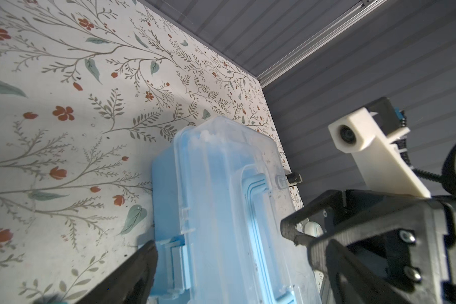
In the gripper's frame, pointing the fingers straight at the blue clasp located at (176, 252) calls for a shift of 0.051 meters left and 0.041 meters down.
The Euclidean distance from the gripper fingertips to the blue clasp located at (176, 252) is 0.071 meters.
